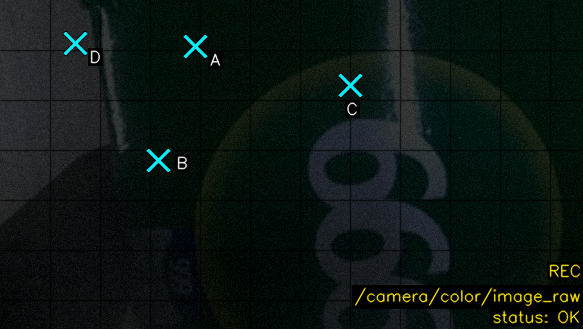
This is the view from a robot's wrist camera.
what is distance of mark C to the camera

Somewhere near 2.9 inches.

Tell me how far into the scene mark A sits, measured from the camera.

It's roughly 2.9 inches from the lens.

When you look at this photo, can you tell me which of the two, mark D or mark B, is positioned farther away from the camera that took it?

I think mark D.

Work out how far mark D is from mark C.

It's about 4.0 inches.

